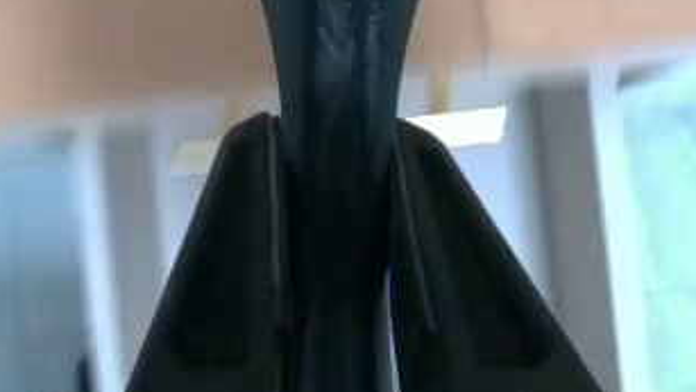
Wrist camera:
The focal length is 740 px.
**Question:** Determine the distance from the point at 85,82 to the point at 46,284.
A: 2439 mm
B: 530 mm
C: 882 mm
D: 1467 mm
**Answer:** C

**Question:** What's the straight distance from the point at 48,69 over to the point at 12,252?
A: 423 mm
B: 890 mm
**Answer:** B

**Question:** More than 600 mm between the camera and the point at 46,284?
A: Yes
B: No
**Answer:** A

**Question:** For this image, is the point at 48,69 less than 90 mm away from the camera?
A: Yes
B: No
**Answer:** B

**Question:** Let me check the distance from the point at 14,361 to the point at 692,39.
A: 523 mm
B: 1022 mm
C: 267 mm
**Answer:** B

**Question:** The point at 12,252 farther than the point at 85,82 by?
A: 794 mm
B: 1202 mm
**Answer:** A

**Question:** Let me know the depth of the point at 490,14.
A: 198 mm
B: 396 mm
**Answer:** A

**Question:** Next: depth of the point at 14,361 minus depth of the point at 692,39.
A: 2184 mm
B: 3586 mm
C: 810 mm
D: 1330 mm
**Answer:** C

